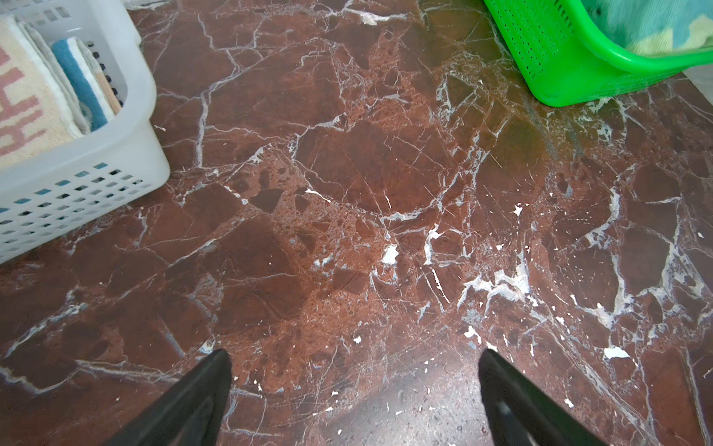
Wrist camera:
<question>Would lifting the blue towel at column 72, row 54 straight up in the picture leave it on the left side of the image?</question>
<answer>yes</answer>
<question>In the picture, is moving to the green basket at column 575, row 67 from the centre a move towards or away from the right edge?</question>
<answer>towards</answer>
